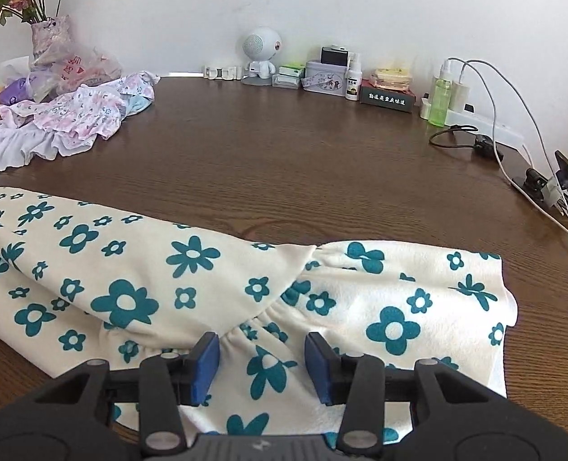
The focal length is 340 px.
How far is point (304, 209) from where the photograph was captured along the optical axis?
0.29 meters

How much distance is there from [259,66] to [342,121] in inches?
11.79

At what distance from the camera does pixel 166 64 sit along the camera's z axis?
0.79 metres

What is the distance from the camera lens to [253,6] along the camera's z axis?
65.7 cm

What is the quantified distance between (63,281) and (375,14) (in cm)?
73.2

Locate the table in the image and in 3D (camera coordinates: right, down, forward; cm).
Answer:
(308, 172), at (2.5, -6.0, 34.6)

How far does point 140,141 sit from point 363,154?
0.28 meters

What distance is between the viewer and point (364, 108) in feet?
1.93

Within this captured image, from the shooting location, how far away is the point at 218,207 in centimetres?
28.2

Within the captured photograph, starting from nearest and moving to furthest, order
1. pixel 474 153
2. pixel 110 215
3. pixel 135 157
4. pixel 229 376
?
pixel 229 376 → pixel 110 215 → pixel 135 157 → pixel 474 153

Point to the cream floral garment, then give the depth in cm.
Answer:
(191,271), 15.5 cm

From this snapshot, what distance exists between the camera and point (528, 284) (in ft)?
0.76

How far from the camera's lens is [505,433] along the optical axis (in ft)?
0.16

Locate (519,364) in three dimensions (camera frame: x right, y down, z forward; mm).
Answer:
(156, 82, 168)

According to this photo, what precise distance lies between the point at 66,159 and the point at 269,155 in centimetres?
26.1

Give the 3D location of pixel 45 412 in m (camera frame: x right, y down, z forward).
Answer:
(-0.050, 0.038, 0.050)

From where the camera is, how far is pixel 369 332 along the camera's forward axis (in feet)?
0.48

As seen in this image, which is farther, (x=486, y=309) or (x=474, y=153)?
(x=474, y=153)
